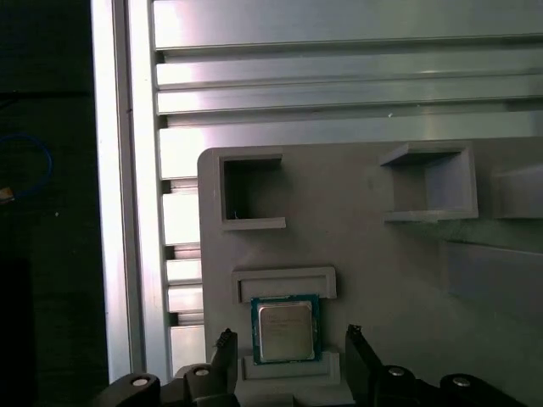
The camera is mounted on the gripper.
The direct distance between the cpu near (286, 330) and the surface at (181, 202) works out to 10 centimetres.
The cpu near (286, 330) is at a depth of 18 centimetres.
The range from the camera to the surface at (457, 275) is 19 centimetres.
The z-distance from the camera to the surface at (97, 209) is 104 centimetres.
The straight-line distance between the surface at (340, 64) and the surface at (265, 315) is 16 centimetres.
